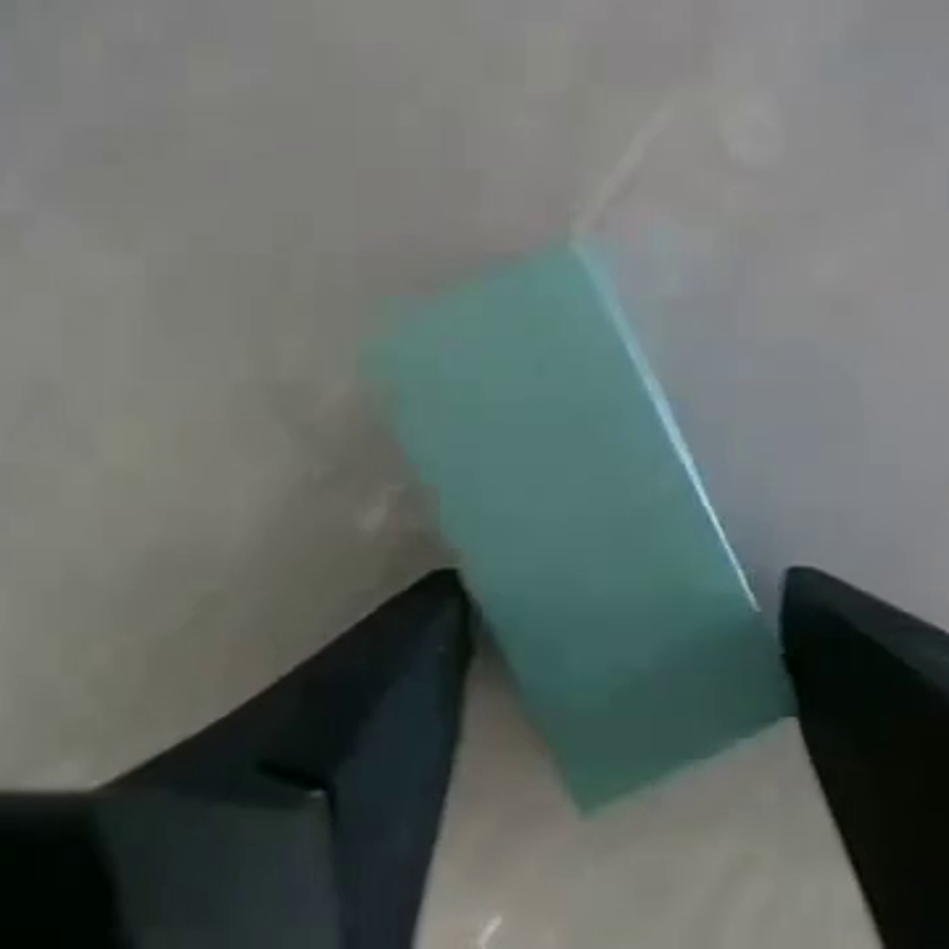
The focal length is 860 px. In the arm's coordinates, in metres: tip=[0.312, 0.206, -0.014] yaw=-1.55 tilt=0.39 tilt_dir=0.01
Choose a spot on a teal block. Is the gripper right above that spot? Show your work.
Teal block: at (575, 502)
Going straight down, the gripper lands at: (644, 613)
Error right in the image ~ -0.009 m
Error up in the image ~ 0.014 m
Image right, in the arm's axes = (cos(yaw), sin(yaw)) = (cos(-1.55), sin(-1.55)) = (0.021, -1.000)
Image up, in the arm's axes = (-sin(yaw), cos(yaw)) = (1.000, 0.021)
Move = error right * image right + error up * image up = -0.009 * (0.021, -1.000) + 0.014 * (1.000, 0.021) = (0.014, 0.009) m
Goal = tip + move = (0.312, 0.206) + (0.014, 0.009) = (0.326, 0.215) m
Distance to move = sqrt(0.014**2 + 0.009**2) = 0.017 m
Lined up (within 0.02 m)? 0.017 < 0.02, so yes
